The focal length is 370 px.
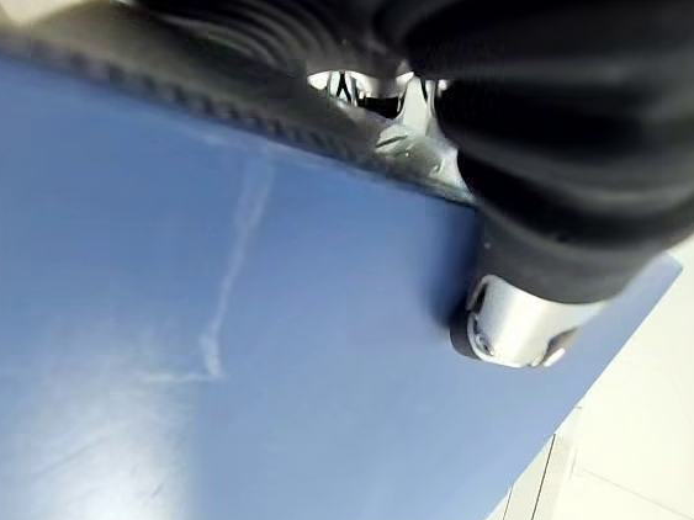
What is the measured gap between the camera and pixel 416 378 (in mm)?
97

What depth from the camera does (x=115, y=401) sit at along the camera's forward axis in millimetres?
62

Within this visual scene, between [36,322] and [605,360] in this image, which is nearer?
[36,322]

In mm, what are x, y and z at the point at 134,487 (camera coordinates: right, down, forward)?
(-41, 44, 73)

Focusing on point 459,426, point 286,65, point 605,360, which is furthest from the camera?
point 605,360

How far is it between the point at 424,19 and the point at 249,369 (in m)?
0.065

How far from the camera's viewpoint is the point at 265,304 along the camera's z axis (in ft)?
0.214

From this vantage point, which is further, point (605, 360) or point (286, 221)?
point (605, 360)

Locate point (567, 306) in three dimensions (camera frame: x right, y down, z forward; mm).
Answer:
(45, 9, 74)

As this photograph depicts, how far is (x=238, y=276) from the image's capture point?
0.061 m

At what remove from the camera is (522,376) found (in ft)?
0.385

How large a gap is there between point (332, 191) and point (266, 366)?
0.036m

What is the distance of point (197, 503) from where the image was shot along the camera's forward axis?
0.275ft

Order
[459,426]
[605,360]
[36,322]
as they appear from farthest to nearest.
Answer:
[605,360] > [459,426] > [36,322]

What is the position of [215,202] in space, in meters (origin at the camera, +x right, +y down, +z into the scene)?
(-0.019, -0.008, 0.054)

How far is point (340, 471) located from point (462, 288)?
0.062 metres

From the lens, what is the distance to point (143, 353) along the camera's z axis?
2.36 inches

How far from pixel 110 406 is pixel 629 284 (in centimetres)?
9.6

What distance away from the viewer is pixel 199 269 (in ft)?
0.190

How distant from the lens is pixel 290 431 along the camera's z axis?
0.086m

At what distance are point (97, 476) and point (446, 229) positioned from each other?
0.079 m

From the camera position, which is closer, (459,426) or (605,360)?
(459,426)

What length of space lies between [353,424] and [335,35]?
88mm
